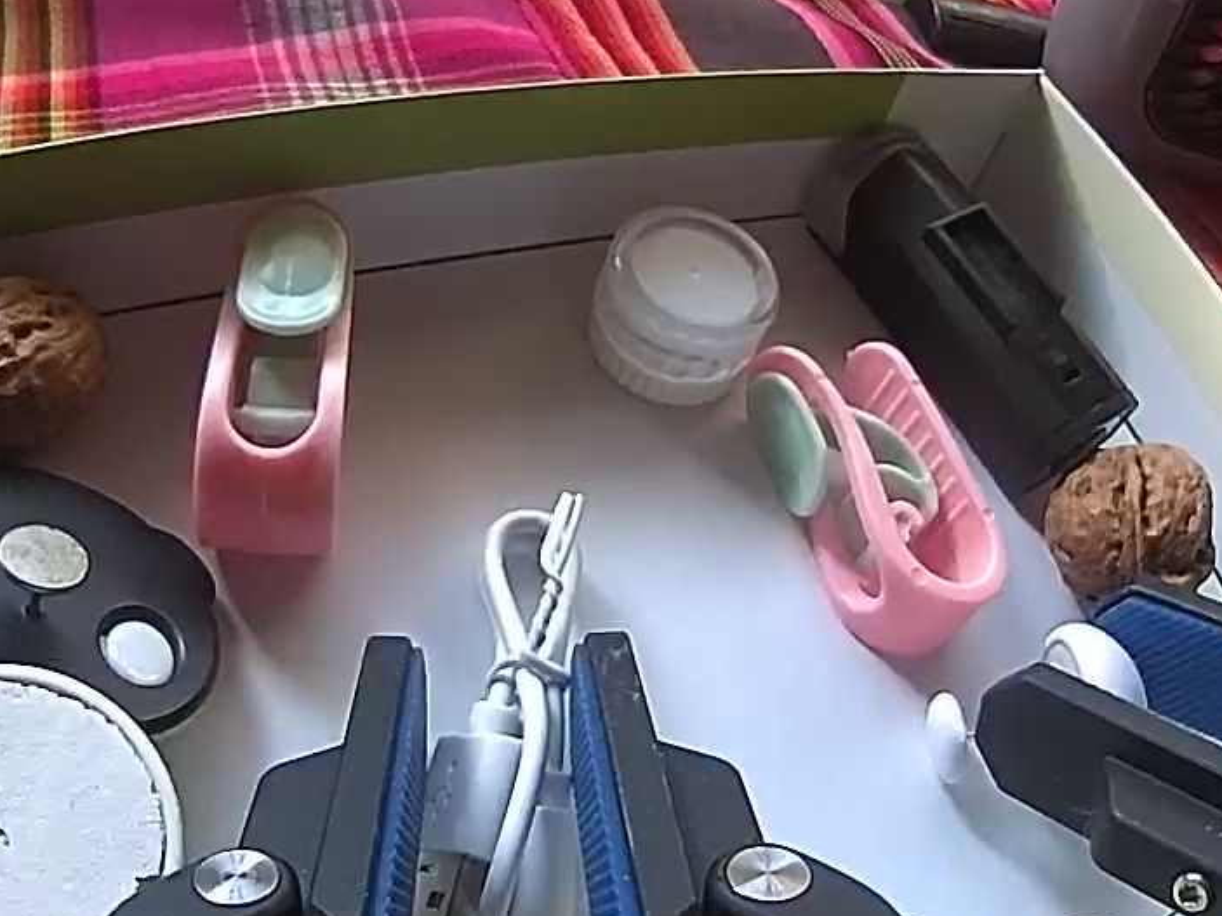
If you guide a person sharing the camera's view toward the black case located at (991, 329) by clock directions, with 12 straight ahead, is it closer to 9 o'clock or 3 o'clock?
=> 3 o'clock
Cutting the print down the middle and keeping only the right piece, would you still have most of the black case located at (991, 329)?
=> yes
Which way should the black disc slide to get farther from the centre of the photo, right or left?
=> left
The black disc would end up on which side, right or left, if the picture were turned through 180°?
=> right
